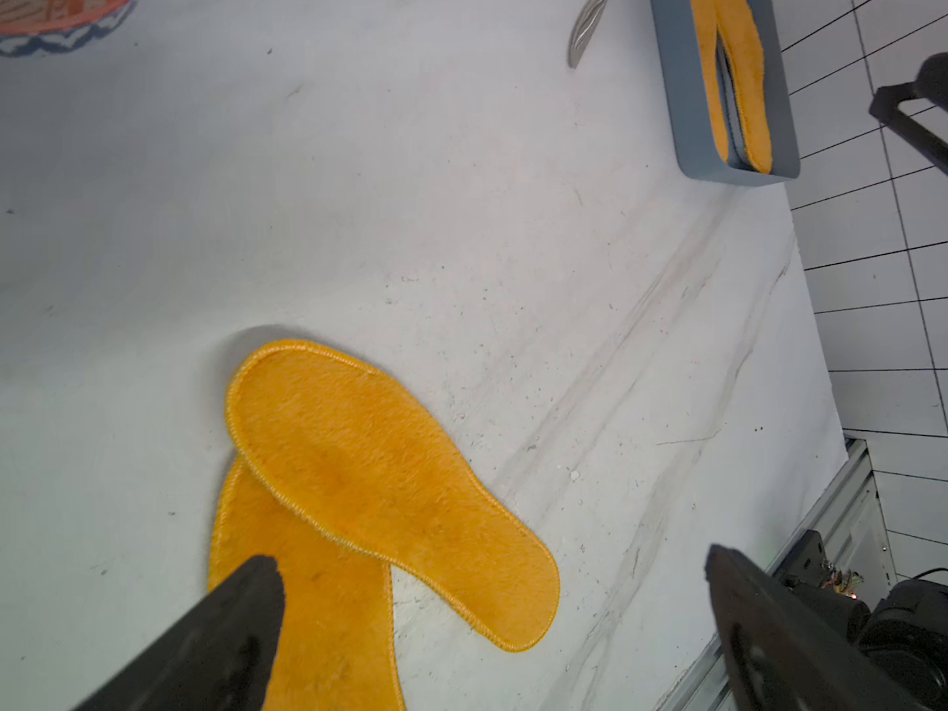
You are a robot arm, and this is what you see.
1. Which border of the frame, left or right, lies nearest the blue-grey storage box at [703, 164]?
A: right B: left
A: right
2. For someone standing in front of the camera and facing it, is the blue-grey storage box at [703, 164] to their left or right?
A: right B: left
B: left
